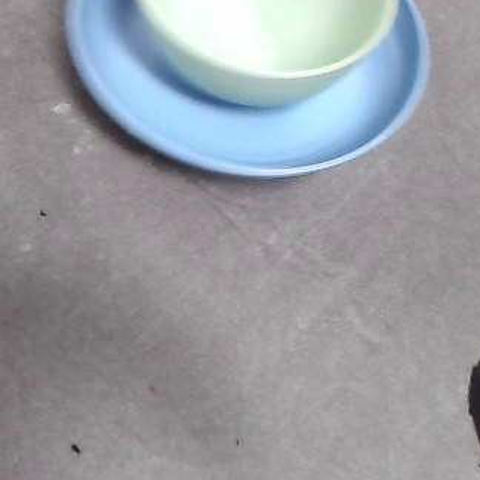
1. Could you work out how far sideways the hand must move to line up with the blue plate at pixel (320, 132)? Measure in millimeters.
56 right
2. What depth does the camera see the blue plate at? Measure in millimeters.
399
